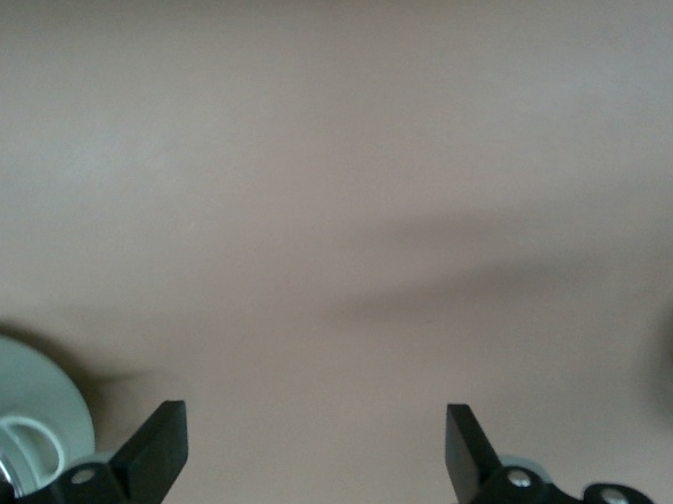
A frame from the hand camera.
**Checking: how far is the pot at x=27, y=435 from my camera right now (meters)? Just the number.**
0.403

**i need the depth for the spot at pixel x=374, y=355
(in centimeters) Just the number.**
50.9

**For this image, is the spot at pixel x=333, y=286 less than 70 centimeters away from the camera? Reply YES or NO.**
YES

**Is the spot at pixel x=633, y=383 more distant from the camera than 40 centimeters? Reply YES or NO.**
YES

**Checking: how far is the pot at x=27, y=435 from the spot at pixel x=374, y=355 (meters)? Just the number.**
0.343

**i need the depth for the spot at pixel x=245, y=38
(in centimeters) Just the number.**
44.4

